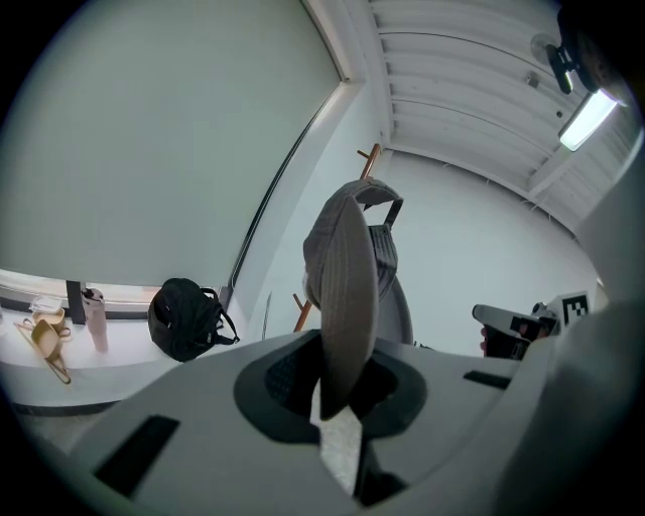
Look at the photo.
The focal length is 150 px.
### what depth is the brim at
3.4 inches

